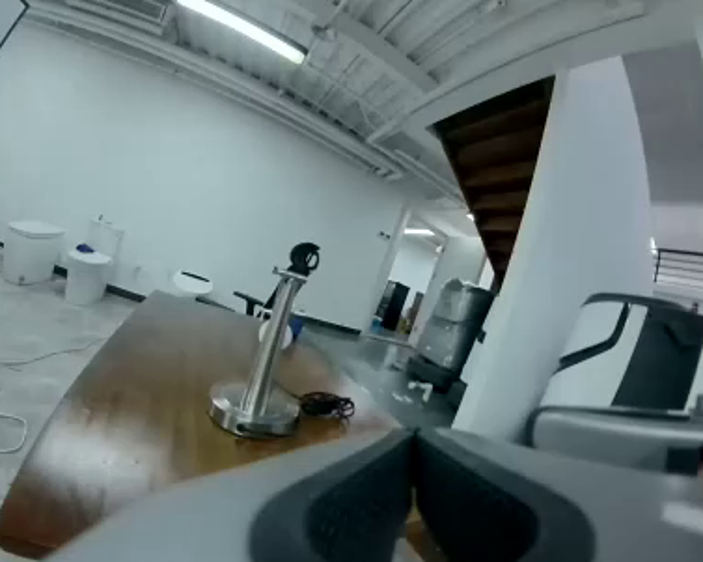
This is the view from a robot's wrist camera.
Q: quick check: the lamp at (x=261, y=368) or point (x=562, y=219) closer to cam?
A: the lamp at (x=261, y=368)
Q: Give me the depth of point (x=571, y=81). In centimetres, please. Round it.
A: 112cm
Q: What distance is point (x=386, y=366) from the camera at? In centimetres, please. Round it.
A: 252cm
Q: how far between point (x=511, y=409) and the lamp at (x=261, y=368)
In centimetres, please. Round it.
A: 131cm
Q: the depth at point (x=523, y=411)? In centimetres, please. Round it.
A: 123cm
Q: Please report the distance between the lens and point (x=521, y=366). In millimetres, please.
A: 1160mm
